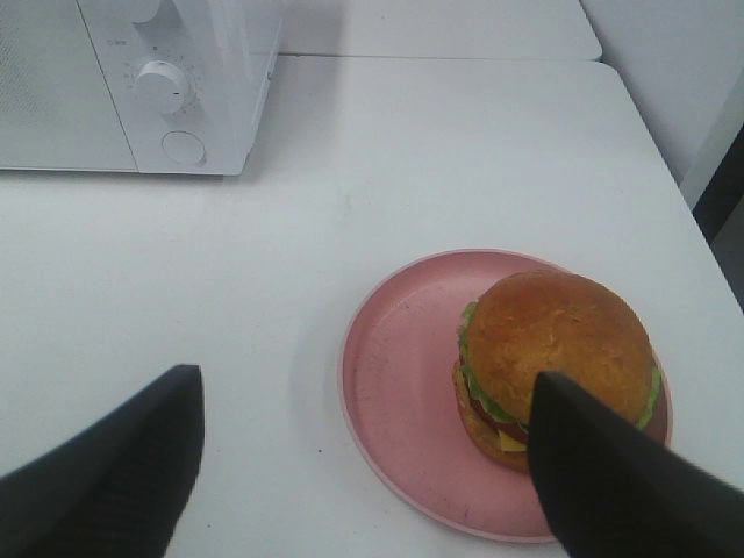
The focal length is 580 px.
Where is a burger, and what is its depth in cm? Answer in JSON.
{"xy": [558, 359], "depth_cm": 28.1}
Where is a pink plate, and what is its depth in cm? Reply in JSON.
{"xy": [396, 384], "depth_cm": 38.9}
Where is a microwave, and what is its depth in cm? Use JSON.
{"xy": [141, 81], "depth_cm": 43.7}
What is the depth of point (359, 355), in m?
0.400
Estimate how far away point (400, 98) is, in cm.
63.5
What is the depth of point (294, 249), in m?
0.482
